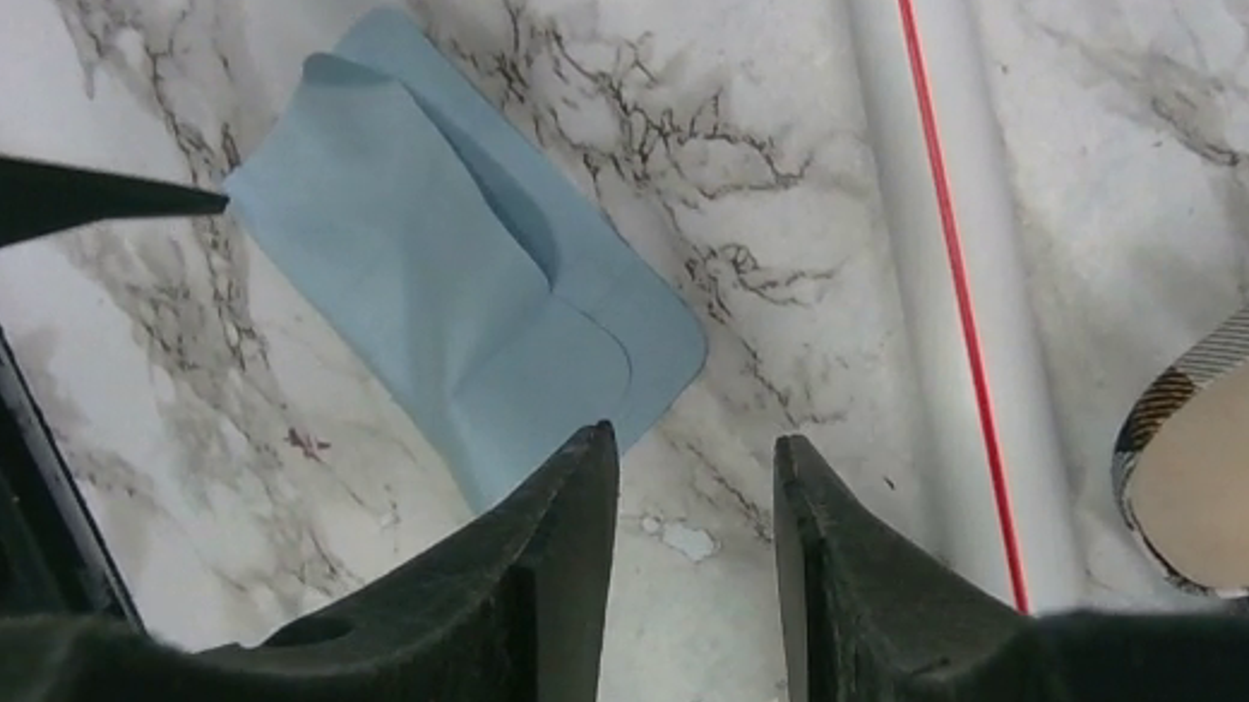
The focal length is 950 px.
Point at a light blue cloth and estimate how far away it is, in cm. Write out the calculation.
Location: (505, 313)
Edges: (358, 355), (556, 173)
Apparent size = sqrt((556 - 358)^2 + (355 - 173)^2) = 269 px
True size: about 7.3 cm
Distance from the camera = focal length * true size / apparent size = 950 * 7.3 / 269 = 25.8 cm
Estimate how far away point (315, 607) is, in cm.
25.1
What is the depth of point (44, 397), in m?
0.285
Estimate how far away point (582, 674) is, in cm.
11.9
